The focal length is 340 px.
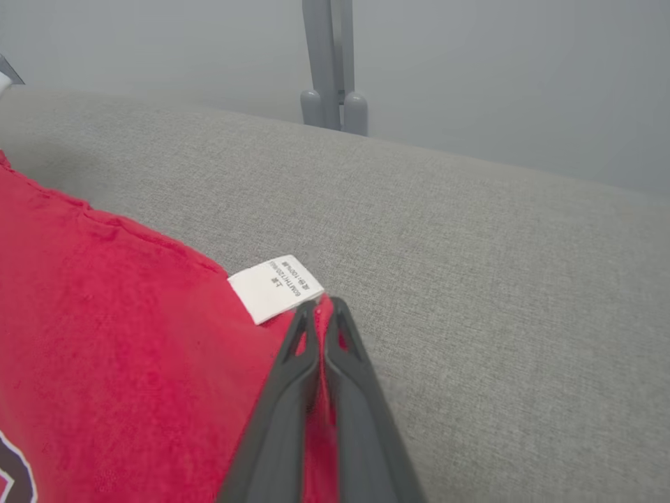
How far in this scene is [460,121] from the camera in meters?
0.530

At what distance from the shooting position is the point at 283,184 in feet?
0.860

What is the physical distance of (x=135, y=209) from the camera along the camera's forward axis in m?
0.250

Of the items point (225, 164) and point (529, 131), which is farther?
point (529, 131)

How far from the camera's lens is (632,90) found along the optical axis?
15.87 inches

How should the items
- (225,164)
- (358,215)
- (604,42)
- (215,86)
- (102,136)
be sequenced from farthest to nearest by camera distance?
(215,86), (604,42), (102,136), (225,164), (358,215)

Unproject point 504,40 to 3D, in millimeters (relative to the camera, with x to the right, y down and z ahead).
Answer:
(200, -249, 430)

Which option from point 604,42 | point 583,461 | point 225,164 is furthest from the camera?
point 604,42

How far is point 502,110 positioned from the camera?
0.489 m

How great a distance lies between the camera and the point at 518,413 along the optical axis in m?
0.153

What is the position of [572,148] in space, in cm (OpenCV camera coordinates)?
(31.6, -13.7, 48.0)

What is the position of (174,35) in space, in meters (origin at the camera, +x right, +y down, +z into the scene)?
(-0.290, -0.389, 0.630)

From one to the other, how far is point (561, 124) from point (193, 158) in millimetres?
455

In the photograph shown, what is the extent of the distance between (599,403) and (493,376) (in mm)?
47

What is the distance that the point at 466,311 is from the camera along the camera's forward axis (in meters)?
0.187

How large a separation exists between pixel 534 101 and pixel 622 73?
0.091 meters

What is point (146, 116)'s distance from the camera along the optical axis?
1.159 feet

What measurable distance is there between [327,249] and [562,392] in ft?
0.467

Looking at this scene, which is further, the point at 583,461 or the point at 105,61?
the point at 105,61

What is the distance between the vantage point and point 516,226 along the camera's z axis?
0.753ft

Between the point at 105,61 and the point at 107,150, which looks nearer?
the point at 107,150

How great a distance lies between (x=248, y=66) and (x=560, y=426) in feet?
2.160

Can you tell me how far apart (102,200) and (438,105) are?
46.0 cm
